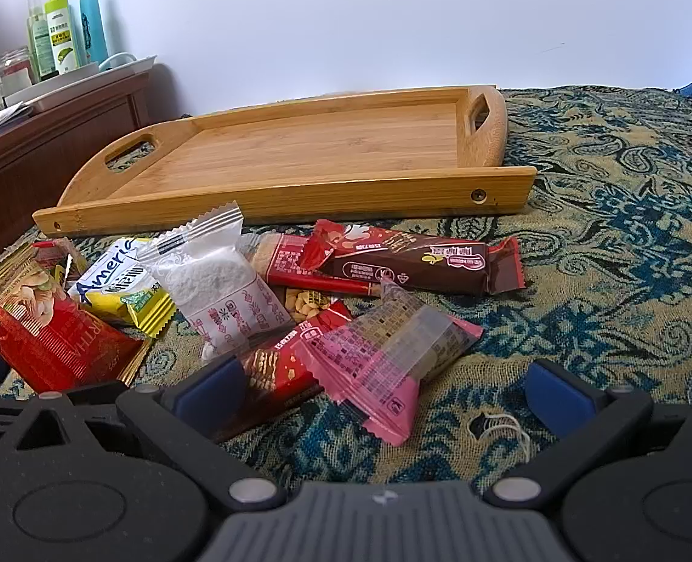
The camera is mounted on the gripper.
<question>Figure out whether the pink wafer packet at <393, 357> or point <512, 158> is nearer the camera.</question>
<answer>The pink wafer packet at <393, 357>.</answer>
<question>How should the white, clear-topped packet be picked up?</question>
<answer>Gently, without crushing its contents.</answer>
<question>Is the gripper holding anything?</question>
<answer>No, its jaws are open and don't appear to be gripping anything.</answer>
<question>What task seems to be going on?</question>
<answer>The robot seems to be picking up wrapped snacks, perhaps to put them on the wooden tray.</answer>
